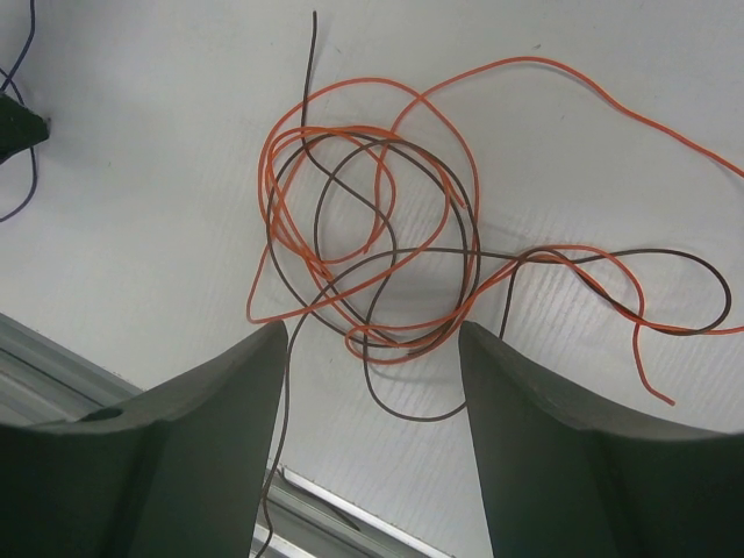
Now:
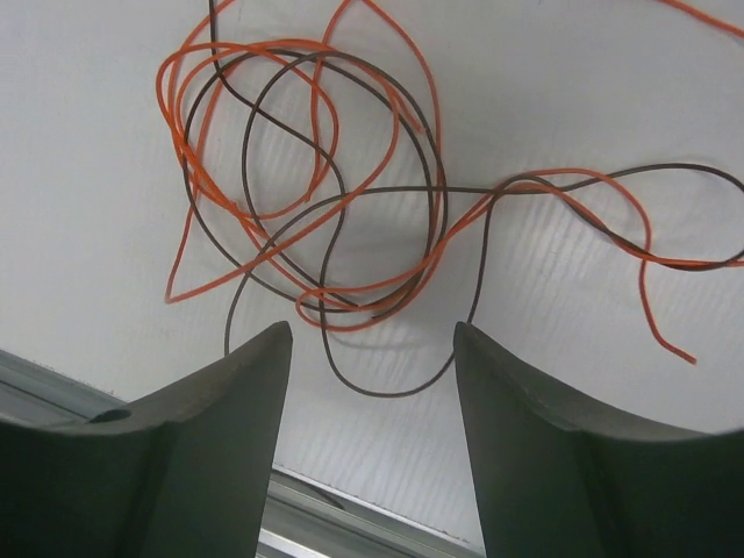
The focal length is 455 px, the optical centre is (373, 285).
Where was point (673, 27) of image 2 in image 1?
[664, 147]
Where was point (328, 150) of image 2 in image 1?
[385, 213]
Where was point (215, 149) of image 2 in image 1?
[293, 204]
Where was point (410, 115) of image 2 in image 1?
[456, 193]
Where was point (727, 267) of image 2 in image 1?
[704, 335]
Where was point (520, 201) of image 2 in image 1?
[538, 268]
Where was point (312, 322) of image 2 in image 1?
[356, 354]
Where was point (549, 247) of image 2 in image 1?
[560, 307]
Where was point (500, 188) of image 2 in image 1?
[523, 257]
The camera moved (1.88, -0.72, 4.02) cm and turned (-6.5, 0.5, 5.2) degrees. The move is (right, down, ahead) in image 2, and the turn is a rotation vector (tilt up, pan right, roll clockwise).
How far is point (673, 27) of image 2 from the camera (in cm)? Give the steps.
Same point in image 1: (664, 147)
Lens distortion: small
Without the rotation = (664, 147) rotated by (6.5, -0.5, -5.2) degrees = (655, 62)
Disparity in y = 62 - 27 = 35 px
Pixels from centre = 62 - 285 = -223 px
Depth = (focal length × move down - pixels from centre × move ahead) / disparity = (455 × (-0.72) - (-223) × 4.02) / 35 = (-327.6 - (-896.46)) / 35 = 568.86 / 35 = 16.3 cm
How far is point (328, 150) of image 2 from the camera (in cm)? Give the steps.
Same point in image 1: (385, 213)
Lens distortion: small
Without the rotation = (385, 213) rotated by (6.5, -0.5, -5.2) degrees = (372, 158)
Disparity in x = 372 - 328 = 44 px
Pixels from centre = 372 - 373 = -1 px
Depth = (focal length × move right - pixels from centre × move ahead) / disparity = (455 × 1.88 - (-1) × 4.02) / 44 = (855.4 - (-4.02)) / 44 = 859.42 / 44 = 19.5 cm
